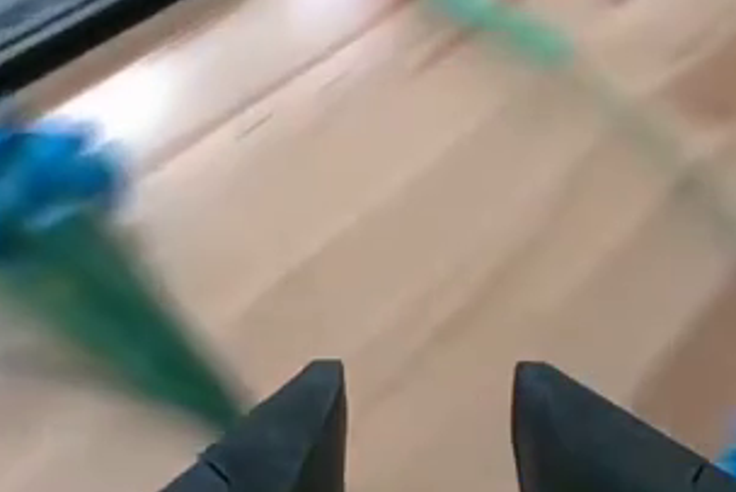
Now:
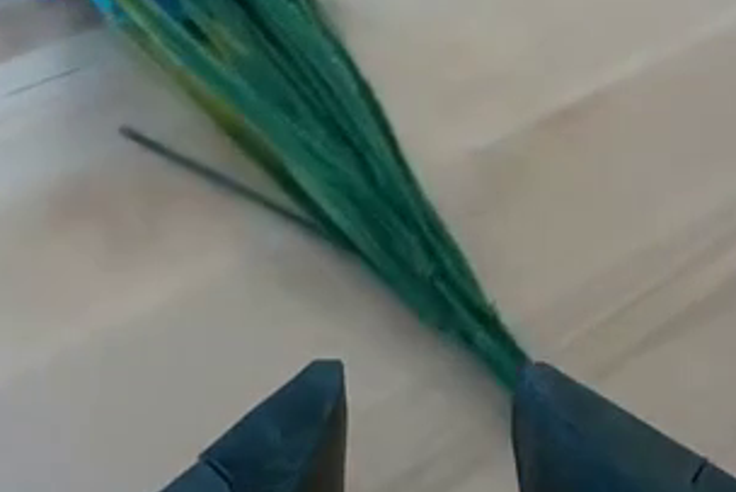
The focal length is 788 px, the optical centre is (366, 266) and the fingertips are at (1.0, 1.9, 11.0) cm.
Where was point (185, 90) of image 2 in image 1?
[33, 323]
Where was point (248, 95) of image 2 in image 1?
[74, 319]
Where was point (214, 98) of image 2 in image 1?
[54, 322]
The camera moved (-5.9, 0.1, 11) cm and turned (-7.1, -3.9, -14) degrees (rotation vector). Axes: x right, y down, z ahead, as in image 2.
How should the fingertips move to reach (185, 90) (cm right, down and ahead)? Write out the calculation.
In image 1: (33, 323)
Lens distortion: small
With the camera's turn undone = (33, 323) rotated by (7.1, 3.9, 14) degrees = (101, 152)
Disparity in x = 101 − 185 = -84 px
Pixels from centre = 101 − 366 = -265 px
Depth = (focal length × move right − pixels from centre × move ahead) / disparity = (788 × (-5.9) − (-265) × 11) / (-84) = (-4649.2 − (-2915)) / (-84) = -1734.2 / (-84) = 20.6 cm
Right of the camera = (x − centre x) × depth / focal length = (185 − 366) × 20.6 / 788 = -4.7 cm
Down from the camera = (y − centre y) × depth / focal length = (90 − 266) × 20.6 / 788 = -4.6 cm
From the fingertips = (right, down, depth) − fingertips = (-4.7, -4.6, 20.6) − (1.0, 1.9, 11.0) = (-5.7, -6.5, 9.6) cm
Would the fingertips close on that exact spot? no
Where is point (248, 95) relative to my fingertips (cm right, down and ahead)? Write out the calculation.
In image 1: (74, 319)
Lens distortion: small
With the camera's turn undone = (74, 319) rotated by (7.1, 3.9, 14) degrees = (140, 158)
Disparity in x = 140 − 248 = -108 px
Pixels from centre = 140 − 366 = -226 px
Depth = (focal length × move right − pixels from centre × move ahead) / disparity = (788 × (-5.9) − (-226) × 11) / (-108) = (-4649.2 − (-2486)) / (-108) = -2163.2 / (-108) = 20.0 cm
Right of the camera = (x − centre x) × depth / focal length = (248 − 366) × 20.0 / 788 = -3.0 cm
Down from the camera = (y − centre y) × depth / focal length = (95 − 266) × 20.0 / 788 = -4.3 cm
From the fingertips = (right, down, depth) − fingertips = (-3.0, -4.3, 20.0) − (1.0, 1.9, 11.0) = (-4.0, -6.2, 9.0) cm
Would the fingertips close on that exact spot? no
